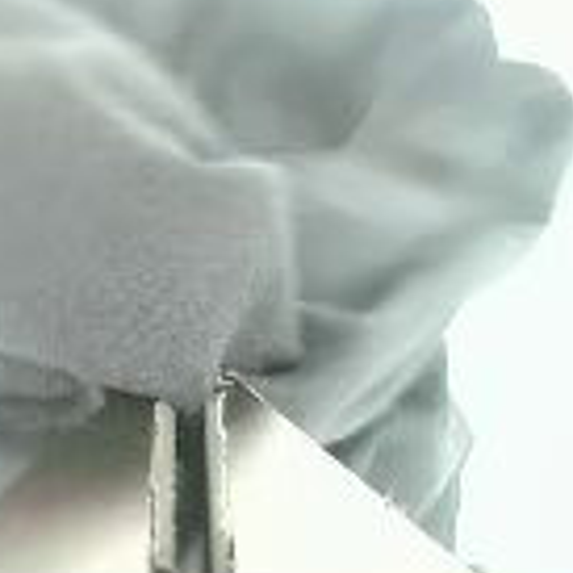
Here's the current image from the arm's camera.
Could you work out the distance between the spot at [558, 407] and the spot at [554, 278]?
[A] 2.2 in
[B] 4.7 in
[C] 1.0 in
Answer: A
the depth at the spot at [554, 294]?
[A] 17.2 in
[B] 2.3 in
[C] 4.5 in
[D] 8.8 in
Answer: A
What's the z-distance of the spot at [545, 332] from the camera?
[A] 33.5 in
[B] 65.6 in
[C] 17.2 in
[D] 8.8 in
Answer: C
Roughly how far is the spot at [554, 294] from the spot at [562, 520] in the actual scene?
[A] 6.9 in
[B] 3.8 in
[C] 2.1 in
Answer: B
Depth of the spot at [554, 278] from the viewer?
[A] 17.1 in
[B] 7.8 in
[C] 82.7 in
[D] 37.6 in
Answer: A
Under 34 in from the camera, the spot at [558, 407]?
[A] No
[B] Yes
Answer: B
Is the spot at [562, 520] in excess of 9.5 in from the lens?
[A] No
[B] Yes
Answer: B
